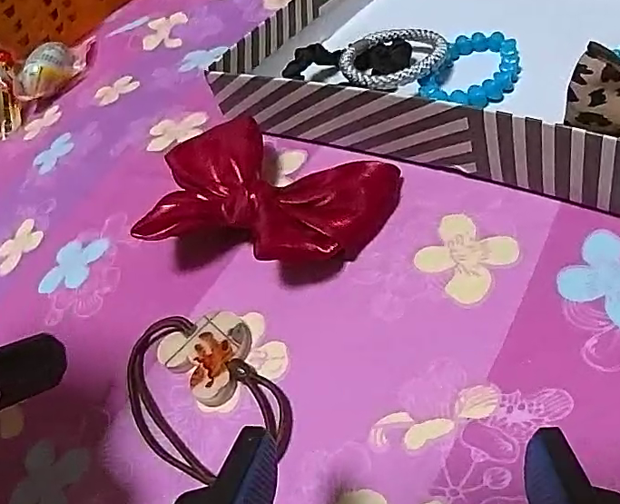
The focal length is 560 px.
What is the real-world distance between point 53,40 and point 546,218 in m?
0.519

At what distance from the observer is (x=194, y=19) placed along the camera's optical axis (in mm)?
419

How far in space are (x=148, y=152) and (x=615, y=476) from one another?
285 mm

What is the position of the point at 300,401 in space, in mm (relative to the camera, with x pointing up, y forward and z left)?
(-48, 177, 4)

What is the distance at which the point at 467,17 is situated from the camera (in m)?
0.311

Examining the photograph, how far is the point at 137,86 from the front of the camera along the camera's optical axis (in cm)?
38.7

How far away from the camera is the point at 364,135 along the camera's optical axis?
23.9cm

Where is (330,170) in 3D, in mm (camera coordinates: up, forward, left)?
(34, 230, -8)

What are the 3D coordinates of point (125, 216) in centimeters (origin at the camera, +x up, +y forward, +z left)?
(1.9, 27.8, 9.5)

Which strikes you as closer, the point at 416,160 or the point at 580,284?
the point at 580,284

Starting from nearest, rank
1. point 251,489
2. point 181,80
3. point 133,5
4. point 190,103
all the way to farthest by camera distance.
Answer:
point 251,489 < point 190,103 < point 181,80 < point 133,5

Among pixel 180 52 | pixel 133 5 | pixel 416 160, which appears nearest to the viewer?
pixel 416 160

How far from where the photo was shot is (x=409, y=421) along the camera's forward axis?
6.32 inches

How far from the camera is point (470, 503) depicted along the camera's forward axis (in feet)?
0.452

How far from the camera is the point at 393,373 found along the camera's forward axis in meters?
0.173

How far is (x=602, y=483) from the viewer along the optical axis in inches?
5.03

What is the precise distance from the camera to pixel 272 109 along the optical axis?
262mm

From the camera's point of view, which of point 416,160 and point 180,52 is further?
point 180,52

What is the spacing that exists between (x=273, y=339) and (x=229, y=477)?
10.1cm

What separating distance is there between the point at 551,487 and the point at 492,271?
0.345 ft

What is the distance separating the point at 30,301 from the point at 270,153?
0.468ft

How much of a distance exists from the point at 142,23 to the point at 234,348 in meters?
0.411
